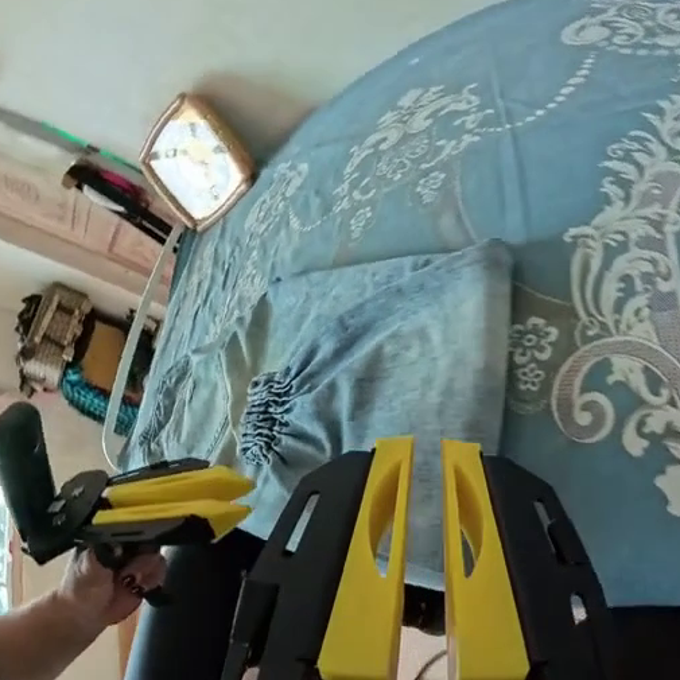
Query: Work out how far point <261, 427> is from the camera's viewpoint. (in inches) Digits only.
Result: 16.5
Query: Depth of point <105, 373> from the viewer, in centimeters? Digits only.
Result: 243.4
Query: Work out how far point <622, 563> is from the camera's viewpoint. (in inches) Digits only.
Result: 5.2
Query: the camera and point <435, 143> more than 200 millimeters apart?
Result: Yes.
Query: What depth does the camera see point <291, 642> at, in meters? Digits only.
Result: 0.054
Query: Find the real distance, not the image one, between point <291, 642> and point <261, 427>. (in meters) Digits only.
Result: 0.376
